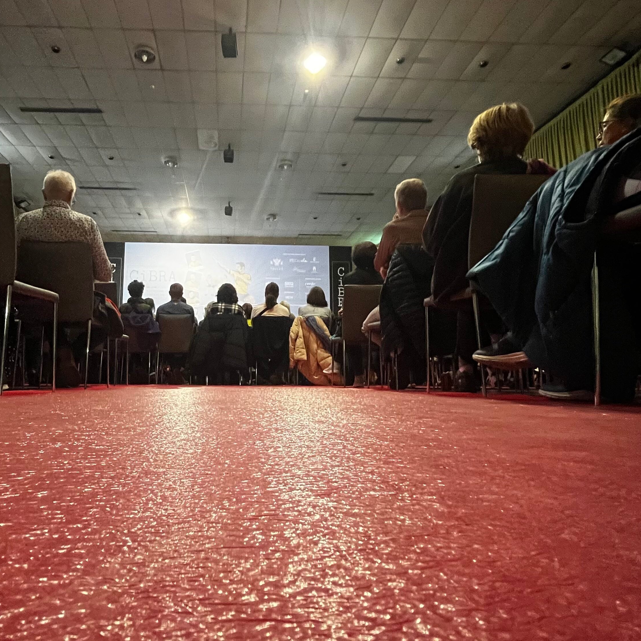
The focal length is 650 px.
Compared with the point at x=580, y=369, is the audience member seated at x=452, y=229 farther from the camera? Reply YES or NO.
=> YES
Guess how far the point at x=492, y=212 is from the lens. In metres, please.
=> 2.482m
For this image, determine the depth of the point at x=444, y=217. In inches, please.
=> 107.2in
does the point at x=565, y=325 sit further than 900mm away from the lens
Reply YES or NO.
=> YES
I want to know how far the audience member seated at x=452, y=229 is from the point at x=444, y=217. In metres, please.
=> 0.074m
